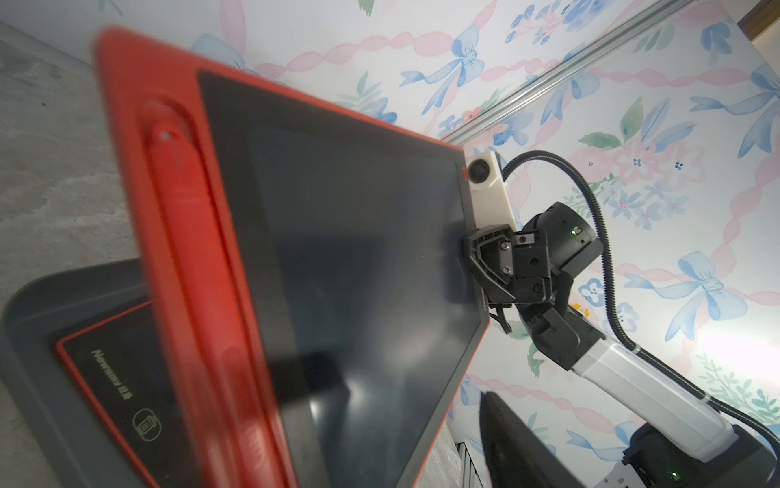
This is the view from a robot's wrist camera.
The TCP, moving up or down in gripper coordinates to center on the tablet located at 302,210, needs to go 6.0 cm up.
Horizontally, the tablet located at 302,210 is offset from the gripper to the left.
